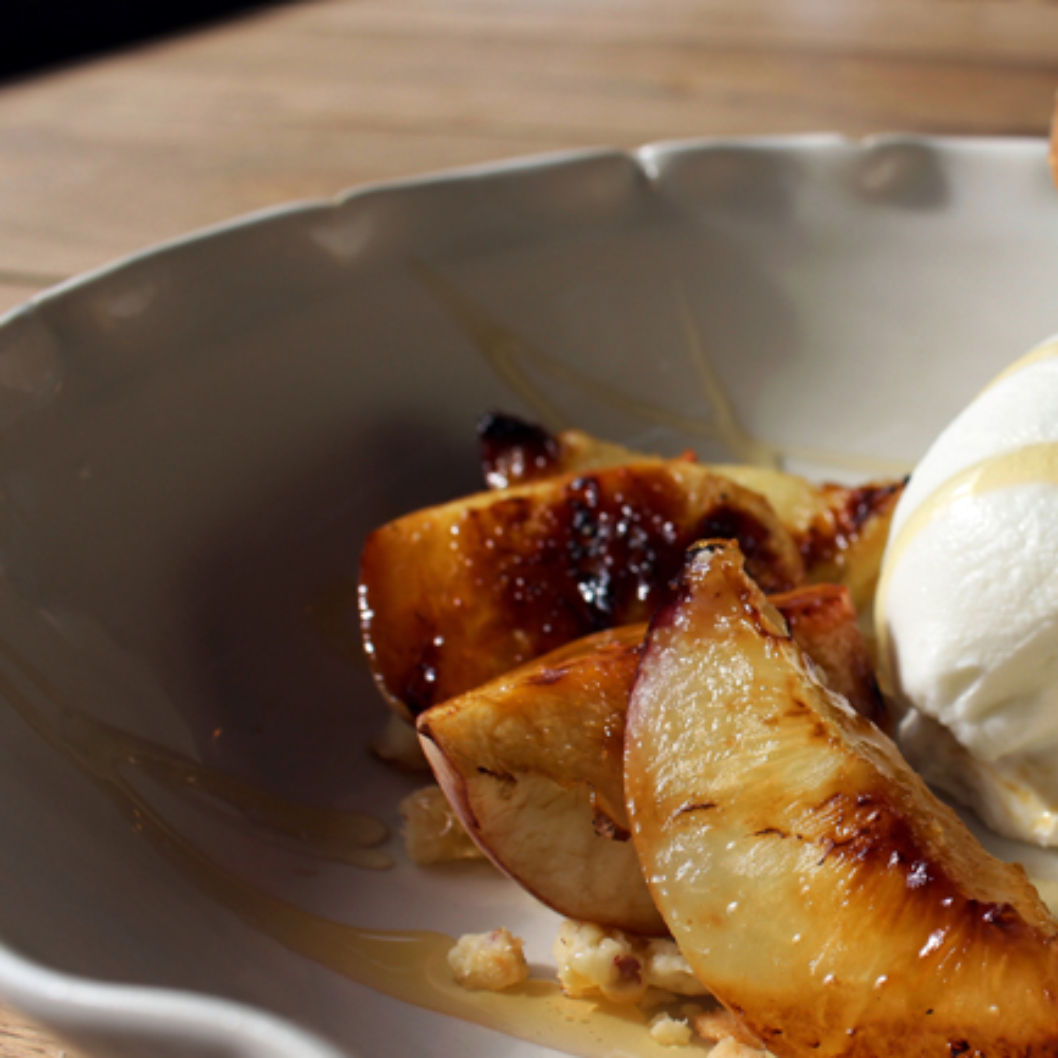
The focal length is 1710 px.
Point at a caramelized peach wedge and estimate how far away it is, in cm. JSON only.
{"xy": [834, 878], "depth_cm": 15.2}
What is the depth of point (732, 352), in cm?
25.2
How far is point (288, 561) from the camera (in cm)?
21.6
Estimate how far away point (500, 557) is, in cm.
19.7
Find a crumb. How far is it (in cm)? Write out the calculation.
Location: (620, 964)
Edges: (557, 951), (703, 986)
Size in the image = sqrt((703 - 557)^2 + (986 - 951)^2) = 150 px
Real size: about 1.5 cm
Distance = focal length * real size / size in the image = 1710 * 1.5 / 150 = 17.1 cm
